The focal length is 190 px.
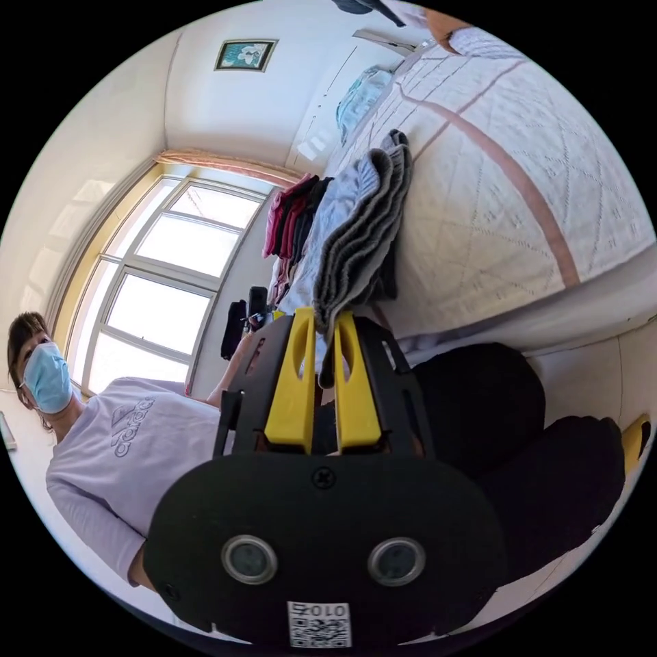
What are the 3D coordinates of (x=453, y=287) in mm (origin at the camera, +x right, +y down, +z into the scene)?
(99, -39, 131)

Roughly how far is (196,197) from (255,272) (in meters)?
1.60

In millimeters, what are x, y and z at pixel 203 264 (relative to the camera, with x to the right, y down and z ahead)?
(-1304, -750, 1675)

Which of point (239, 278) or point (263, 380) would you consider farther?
point (239, 278)

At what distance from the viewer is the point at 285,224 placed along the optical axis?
0.64 meters

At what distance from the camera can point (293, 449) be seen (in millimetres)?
61

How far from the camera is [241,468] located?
1.78 inches

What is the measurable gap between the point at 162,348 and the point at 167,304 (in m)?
0.43

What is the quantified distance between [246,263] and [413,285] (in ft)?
6.21

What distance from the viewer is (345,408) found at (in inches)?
2.72

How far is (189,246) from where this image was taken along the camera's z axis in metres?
1.64

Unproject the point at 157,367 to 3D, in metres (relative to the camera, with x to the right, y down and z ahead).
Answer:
(-1.608, 0.286, 1.357)

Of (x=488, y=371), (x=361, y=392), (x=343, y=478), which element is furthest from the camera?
(x=488, y=371)

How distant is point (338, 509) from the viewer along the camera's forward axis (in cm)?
3.8

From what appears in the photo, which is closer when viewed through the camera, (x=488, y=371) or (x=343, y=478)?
(x=343, y=478)

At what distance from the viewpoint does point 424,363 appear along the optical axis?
8.48 inches

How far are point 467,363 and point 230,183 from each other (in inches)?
122.16

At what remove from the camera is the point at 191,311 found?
1585mm

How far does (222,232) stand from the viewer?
5.978ft

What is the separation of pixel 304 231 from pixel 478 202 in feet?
2.21

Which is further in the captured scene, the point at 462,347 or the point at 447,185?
the point at 462,347

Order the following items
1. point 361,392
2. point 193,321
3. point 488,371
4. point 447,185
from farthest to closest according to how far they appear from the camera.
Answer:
point 193,321 → point 488,371 → point 447,185 → point 361,392

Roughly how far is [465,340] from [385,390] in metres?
0.15
